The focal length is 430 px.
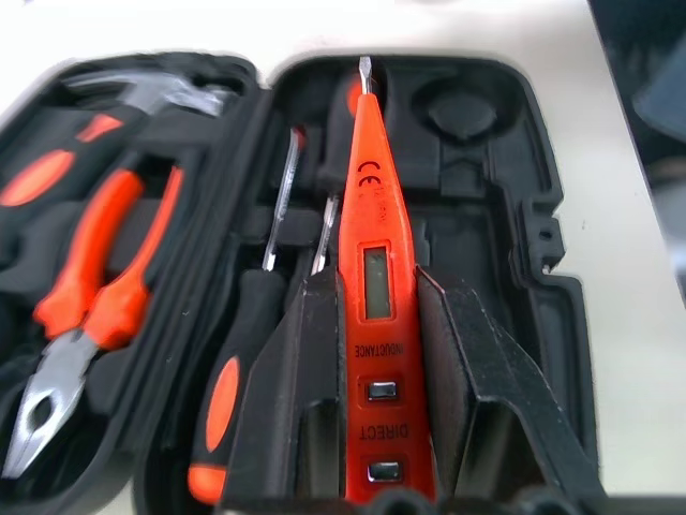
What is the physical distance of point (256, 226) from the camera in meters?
0.187

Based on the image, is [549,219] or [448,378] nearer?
[448,378]

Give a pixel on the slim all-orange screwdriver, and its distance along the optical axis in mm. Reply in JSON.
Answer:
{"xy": [370, 279], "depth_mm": 89}

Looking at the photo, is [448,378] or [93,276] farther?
[93,276]

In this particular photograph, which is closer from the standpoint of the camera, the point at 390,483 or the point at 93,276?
the point at 390,483

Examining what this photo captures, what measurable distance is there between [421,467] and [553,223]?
4.99 inches

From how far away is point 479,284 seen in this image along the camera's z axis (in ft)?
0.581

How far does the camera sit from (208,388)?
0.147 meters

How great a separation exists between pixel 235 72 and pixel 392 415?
0.229 metres

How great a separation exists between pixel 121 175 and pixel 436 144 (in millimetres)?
153

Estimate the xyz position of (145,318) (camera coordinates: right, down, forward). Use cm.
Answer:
(-7.3, 2.2, 15.9)

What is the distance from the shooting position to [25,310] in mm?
174

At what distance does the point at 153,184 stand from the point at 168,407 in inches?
4.56

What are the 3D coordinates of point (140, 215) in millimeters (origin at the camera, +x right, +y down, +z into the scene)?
(-92, -21, 196)

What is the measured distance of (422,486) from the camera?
0.074 meters

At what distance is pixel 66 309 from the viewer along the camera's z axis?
0.164 meters

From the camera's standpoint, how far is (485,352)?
0.209 ft

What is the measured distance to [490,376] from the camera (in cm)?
6.0
